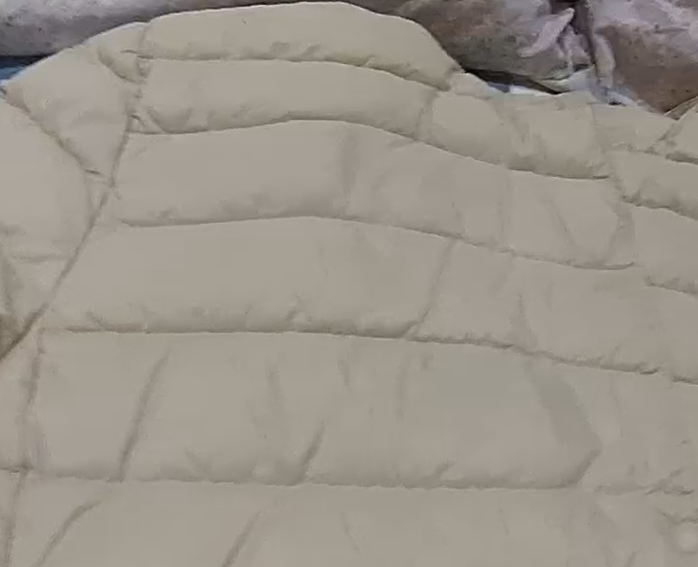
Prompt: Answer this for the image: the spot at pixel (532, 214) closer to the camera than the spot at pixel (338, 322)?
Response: nope

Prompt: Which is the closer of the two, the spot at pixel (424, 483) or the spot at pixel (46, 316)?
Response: the spot at pixel (424, 483)

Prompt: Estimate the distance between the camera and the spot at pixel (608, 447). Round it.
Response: ~6 inches

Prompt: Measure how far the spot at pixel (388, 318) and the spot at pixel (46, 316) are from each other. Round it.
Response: ~4 inches

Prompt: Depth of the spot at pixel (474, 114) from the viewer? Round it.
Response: ~10 inches

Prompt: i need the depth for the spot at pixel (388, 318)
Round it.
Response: ~7 inches

